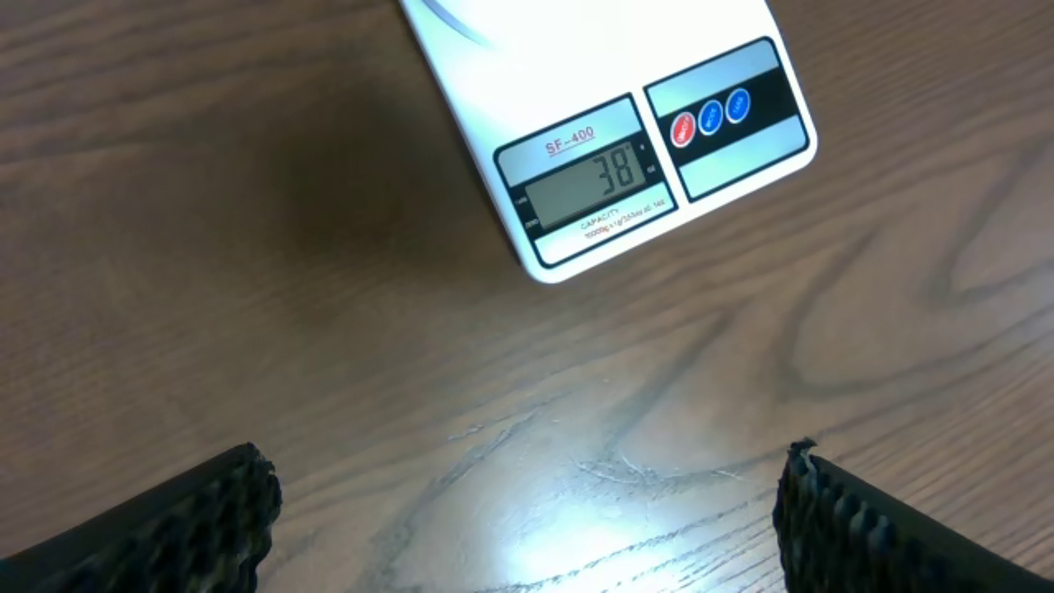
the display at <605, 173> distance from viewpoint = 23.2 centimetres
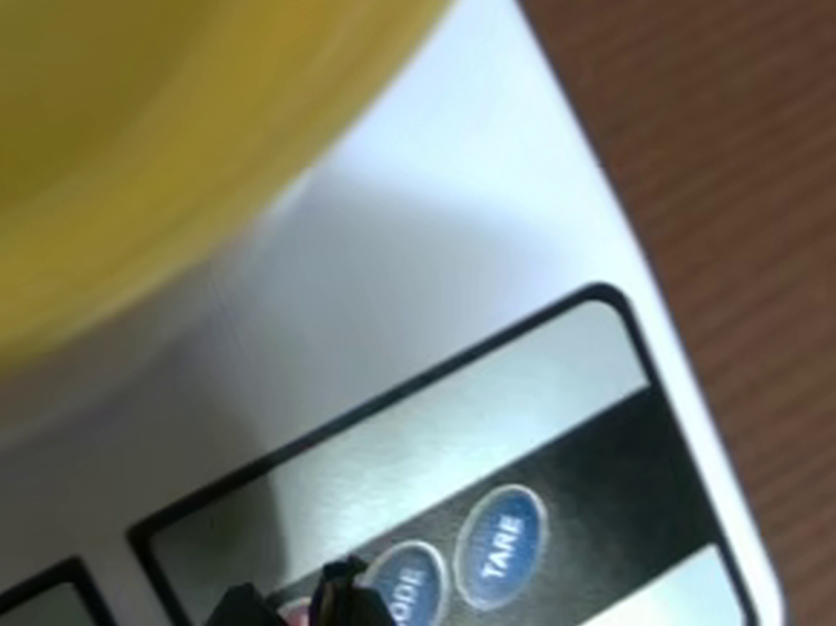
the TARE button at <508, 523> distance from viewpoint = 11.6 centimetres
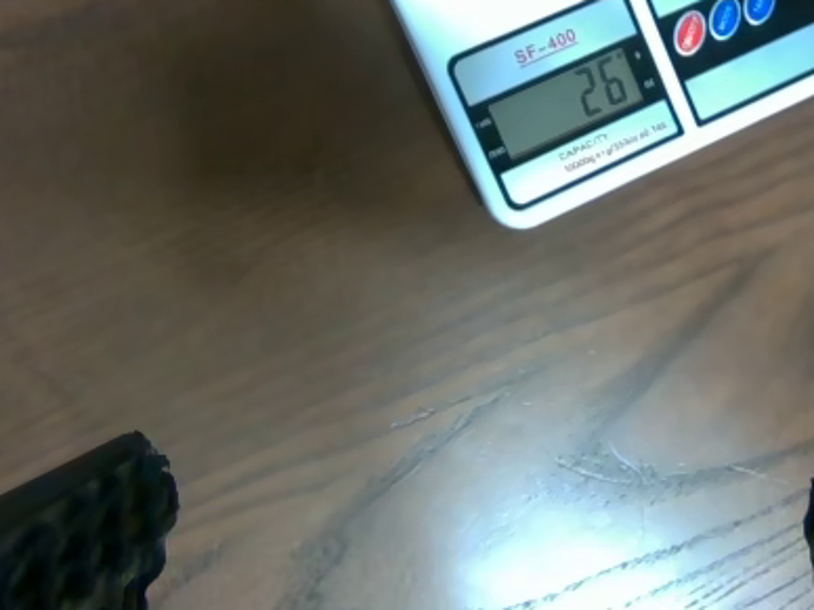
the display at <586, 95> distance from viewpoint = 23.2 centimetres
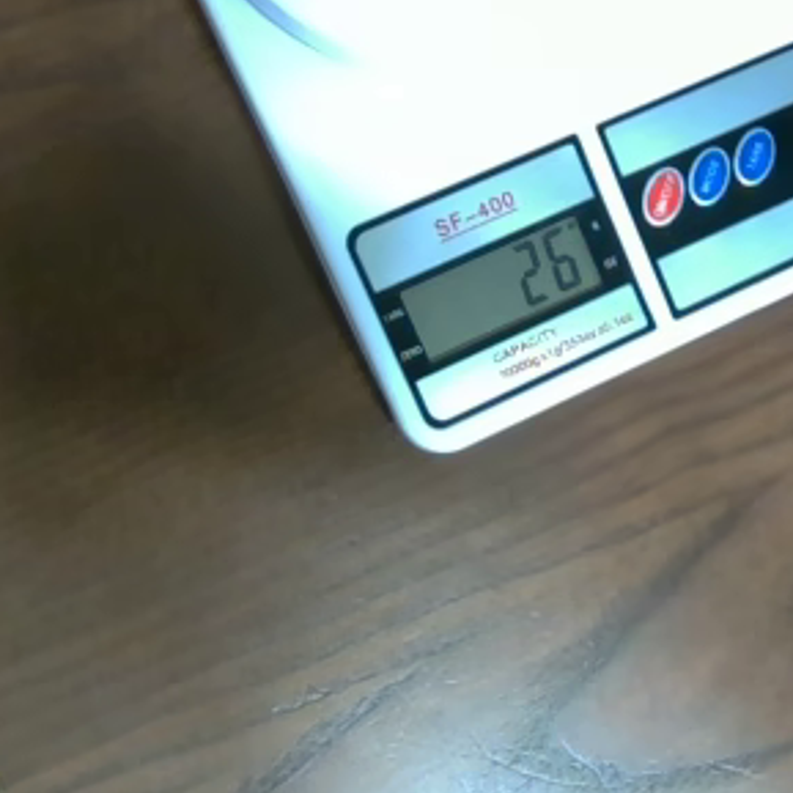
the scale distance from viewpoint = 23.3 centimetres
